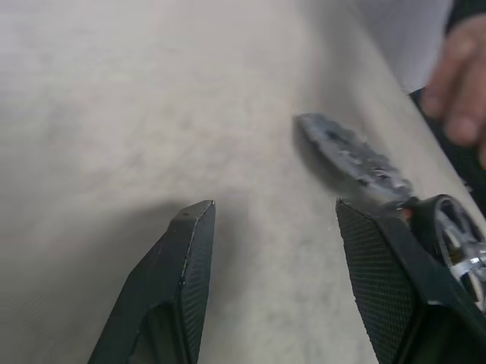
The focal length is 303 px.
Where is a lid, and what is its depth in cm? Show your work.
Position in the image: (353, 159)
Edges: (306, 114), (404, 202)
Apparent size = sqrt((404 - 306)**2 + (202 - 114)**2) = 132 px
Real size ~ 8.5 cm
Depth = focal length * real size / apparent size = 303 * 8.5 / 132 = 19.5 cm
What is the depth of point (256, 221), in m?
0.132
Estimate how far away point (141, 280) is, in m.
0.065
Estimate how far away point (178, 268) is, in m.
0.066
